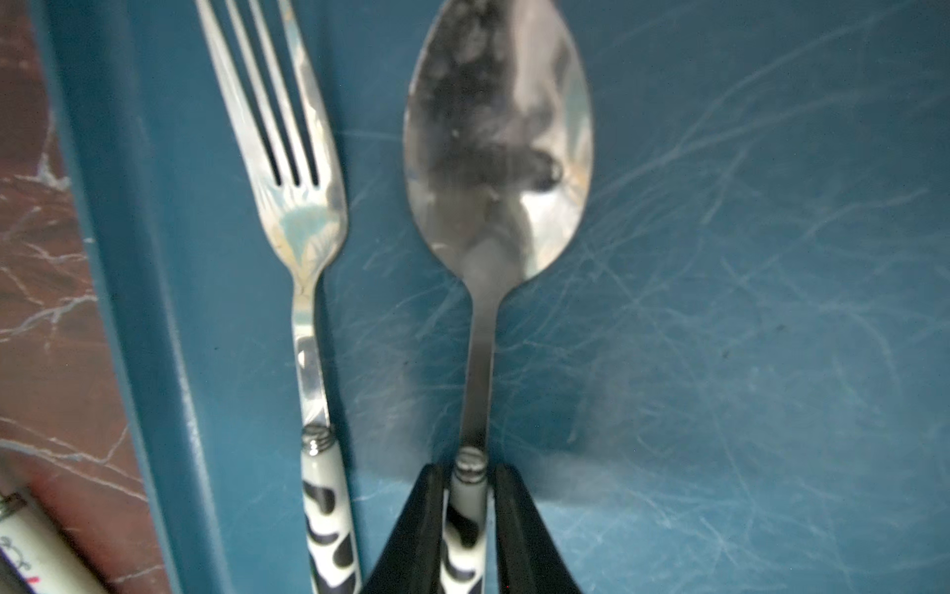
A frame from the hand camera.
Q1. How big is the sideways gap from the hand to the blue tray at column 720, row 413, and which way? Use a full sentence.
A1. The left/right displacement of the blue tray at column 720, row 413 relative to the tool tip is 6.5 cm to the right.

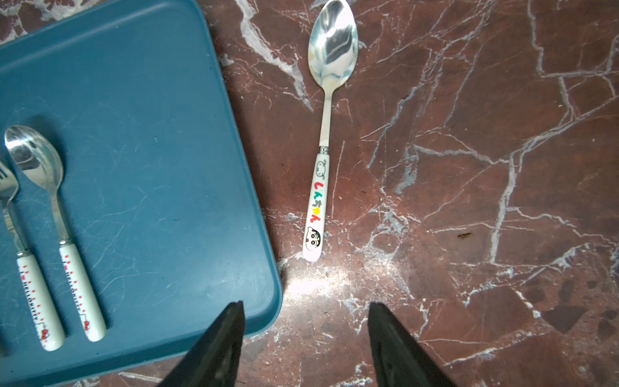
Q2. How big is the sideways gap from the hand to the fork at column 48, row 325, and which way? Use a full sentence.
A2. The left/right displacement of the fork at column 48, row 325 relative to the tool tip is 22.6 cm to the left.

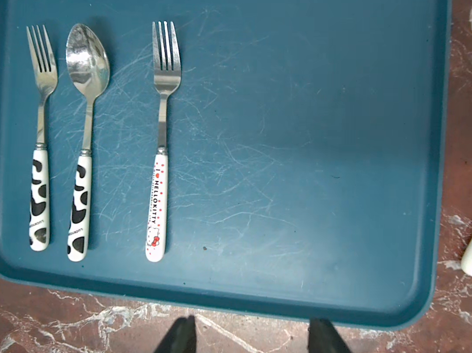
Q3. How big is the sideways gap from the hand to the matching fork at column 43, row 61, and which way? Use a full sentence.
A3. The left/right displacement of the matching fork at column 43, row 61 relative to the tool tip is 18.6 cm to the left.

